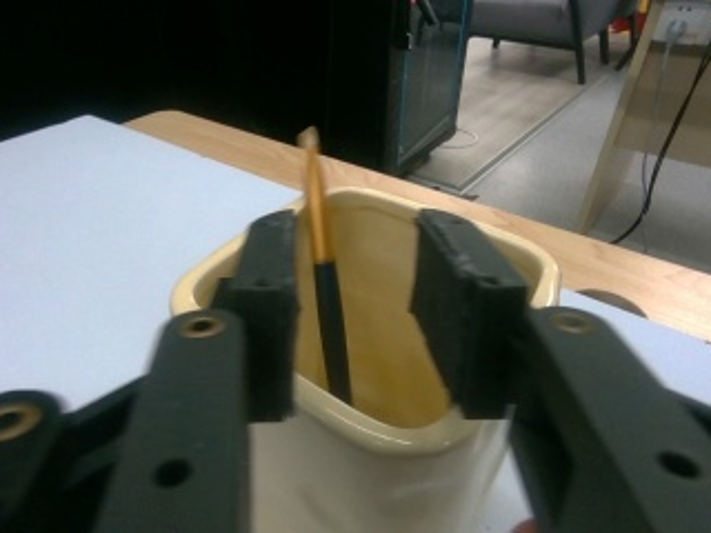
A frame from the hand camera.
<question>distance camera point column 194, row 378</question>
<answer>0.06 meters.</answer>
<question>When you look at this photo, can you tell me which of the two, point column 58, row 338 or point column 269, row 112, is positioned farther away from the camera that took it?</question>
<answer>Point column 269, row 112.</answer>
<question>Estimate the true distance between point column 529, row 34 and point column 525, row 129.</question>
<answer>0.99 meters.</answer>
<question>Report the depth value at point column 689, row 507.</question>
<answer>0.05 meters.</answer>
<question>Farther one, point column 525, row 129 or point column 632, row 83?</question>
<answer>Point column 525, row 129.</answer>
